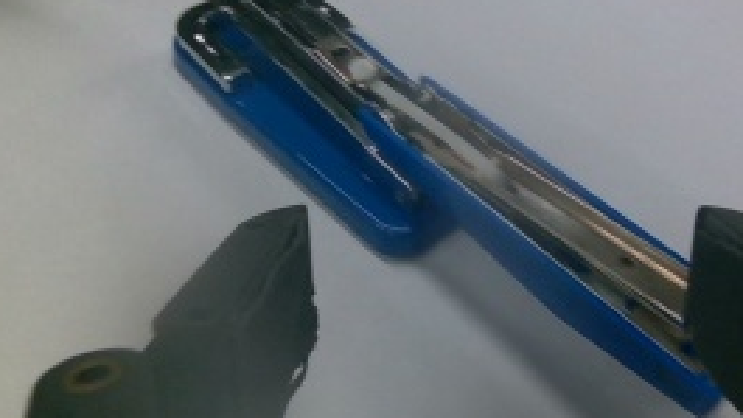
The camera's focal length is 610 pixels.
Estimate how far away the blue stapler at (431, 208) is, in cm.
16.8
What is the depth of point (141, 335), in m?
0.157
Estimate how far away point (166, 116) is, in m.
0.210
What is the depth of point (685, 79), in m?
0.233
